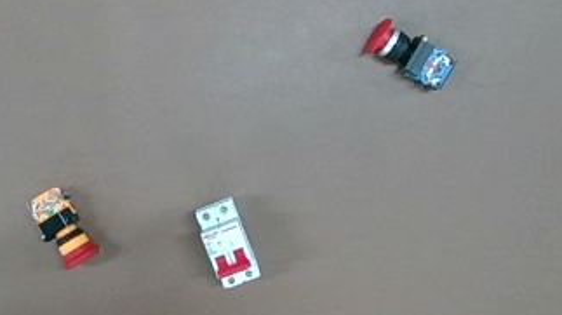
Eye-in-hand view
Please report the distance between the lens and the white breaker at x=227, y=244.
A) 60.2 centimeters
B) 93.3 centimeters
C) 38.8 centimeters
A) 60.2 centimeters
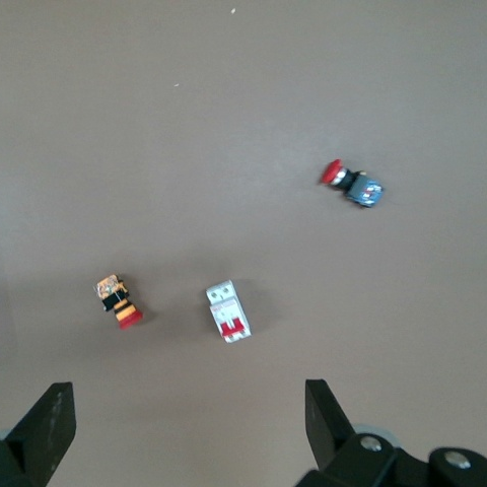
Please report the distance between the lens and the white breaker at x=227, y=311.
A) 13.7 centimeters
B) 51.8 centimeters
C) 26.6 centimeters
B) 51.8 centimeters
